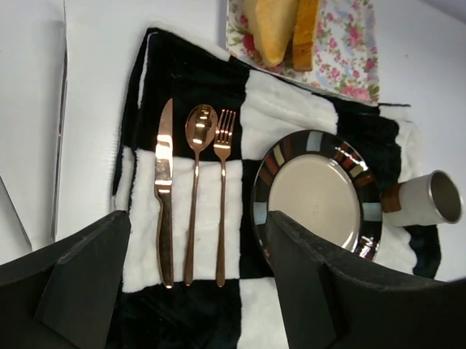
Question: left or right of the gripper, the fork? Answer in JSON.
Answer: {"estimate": "right"}

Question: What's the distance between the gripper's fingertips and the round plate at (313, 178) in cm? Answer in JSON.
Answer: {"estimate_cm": 33}

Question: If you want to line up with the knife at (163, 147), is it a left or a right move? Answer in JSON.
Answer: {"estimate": "left"}

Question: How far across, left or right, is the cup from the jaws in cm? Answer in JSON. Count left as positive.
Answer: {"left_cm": -31}

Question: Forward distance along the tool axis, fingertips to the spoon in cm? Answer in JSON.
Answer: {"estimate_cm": 21}

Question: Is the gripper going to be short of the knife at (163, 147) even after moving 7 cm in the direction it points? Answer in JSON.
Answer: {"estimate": true}

